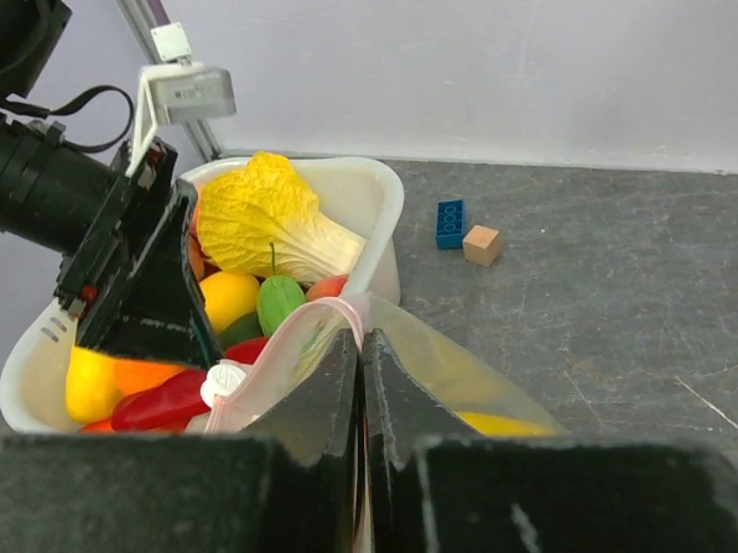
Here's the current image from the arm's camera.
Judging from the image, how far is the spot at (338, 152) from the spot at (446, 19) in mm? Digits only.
285
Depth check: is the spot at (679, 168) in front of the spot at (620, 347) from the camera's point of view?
No
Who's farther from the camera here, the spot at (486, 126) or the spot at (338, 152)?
spot at (338, 152)
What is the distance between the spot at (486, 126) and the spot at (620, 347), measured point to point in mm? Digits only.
362
